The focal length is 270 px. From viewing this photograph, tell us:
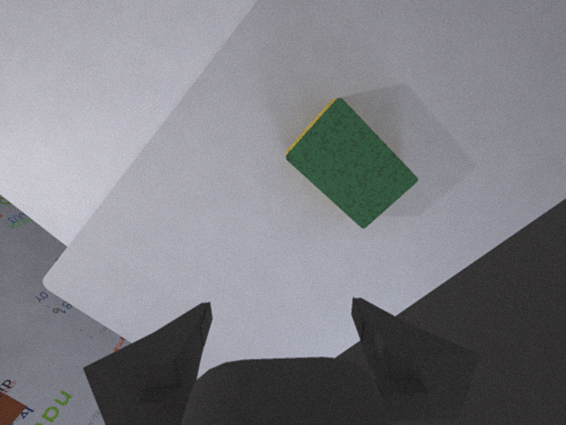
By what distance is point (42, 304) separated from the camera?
445 millimetres

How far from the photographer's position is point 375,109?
25.6cm

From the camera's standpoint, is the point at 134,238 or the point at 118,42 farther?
the point at 134,238

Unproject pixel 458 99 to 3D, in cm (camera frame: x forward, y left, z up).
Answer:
(25.1, -16.3, 10.4)

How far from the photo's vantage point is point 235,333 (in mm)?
358

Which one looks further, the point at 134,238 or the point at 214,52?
the point at 134,238

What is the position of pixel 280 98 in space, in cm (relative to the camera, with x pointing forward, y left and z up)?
(25.3, 0.3, 10.6)

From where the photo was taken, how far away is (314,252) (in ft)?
1.024

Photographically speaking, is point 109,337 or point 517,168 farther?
point 109,337

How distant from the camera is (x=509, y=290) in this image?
4.267 ft

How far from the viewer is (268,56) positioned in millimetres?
241

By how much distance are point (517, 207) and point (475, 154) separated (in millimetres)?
80

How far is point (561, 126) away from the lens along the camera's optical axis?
25.8 centimetres

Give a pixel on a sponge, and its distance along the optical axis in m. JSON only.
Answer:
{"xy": [350, 164], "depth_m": 0.241}

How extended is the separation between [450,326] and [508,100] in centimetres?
147.4

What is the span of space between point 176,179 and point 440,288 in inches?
55.01

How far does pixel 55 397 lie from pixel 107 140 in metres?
0.384

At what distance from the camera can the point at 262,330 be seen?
35.5 cm
